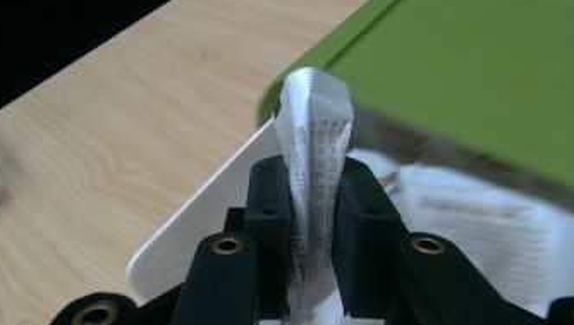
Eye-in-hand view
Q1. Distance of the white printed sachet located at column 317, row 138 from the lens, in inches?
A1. It's about 3.4 inches away.

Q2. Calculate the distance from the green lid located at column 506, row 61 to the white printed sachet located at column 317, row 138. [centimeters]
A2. It's about 10.4 centimeters.

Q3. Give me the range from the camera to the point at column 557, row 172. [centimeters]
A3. Close to 10.8 centimeters.

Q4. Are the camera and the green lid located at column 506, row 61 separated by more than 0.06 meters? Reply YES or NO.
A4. YES

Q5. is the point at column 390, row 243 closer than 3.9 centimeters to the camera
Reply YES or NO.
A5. NO

